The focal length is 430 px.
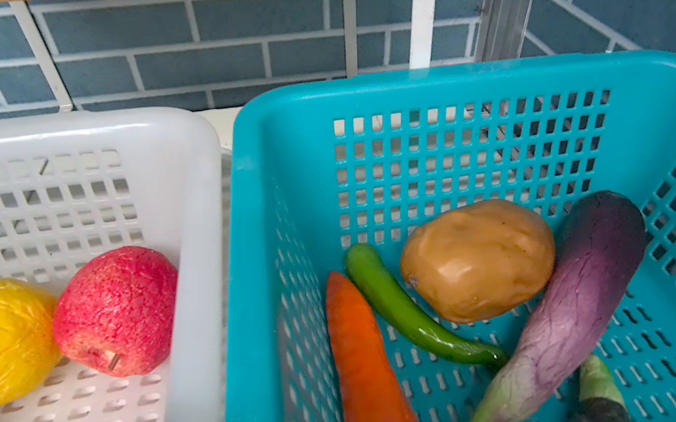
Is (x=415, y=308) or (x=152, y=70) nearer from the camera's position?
(x=415, y=308)

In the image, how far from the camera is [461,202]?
0.898ft

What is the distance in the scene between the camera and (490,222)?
9.14 inches

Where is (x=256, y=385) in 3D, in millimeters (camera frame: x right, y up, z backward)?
(-21, -43, -114)

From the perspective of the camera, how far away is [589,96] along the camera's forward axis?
0.254 meters

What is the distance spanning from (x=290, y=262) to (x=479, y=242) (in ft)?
0.332

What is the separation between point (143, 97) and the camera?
0.435 metres

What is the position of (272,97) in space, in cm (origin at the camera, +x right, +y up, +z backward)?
(-3.3, 5.5, -22.3)

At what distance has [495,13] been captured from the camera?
437mm

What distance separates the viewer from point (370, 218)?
0.880 feet

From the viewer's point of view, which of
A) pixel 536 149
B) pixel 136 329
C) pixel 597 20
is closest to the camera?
pixel 136 329

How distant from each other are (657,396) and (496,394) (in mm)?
85

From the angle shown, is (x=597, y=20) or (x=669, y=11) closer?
(x=669, y=11)

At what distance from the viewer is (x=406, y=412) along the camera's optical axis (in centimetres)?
18.5

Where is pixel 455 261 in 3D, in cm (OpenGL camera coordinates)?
(6.0, -2.4, -22.0)

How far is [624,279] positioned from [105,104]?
45.3 centimetres

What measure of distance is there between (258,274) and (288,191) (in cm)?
9.6

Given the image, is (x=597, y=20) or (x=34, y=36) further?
(x=34, y=36)

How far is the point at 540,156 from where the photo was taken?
266 millimetres

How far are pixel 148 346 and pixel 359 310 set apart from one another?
102 mm

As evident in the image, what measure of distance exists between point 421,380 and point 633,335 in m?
0.121

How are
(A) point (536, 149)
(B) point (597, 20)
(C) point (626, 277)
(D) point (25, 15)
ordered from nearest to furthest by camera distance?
(C) point (626, 277)
(A) point (536, 149)
(B) point (597, 20)
(D) point (25, 15)

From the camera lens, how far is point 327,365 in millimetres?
207
